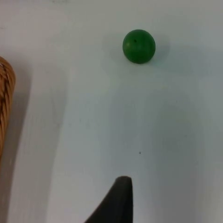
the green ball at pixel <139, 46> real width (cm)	4
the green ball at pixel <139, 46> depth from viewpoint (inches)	14
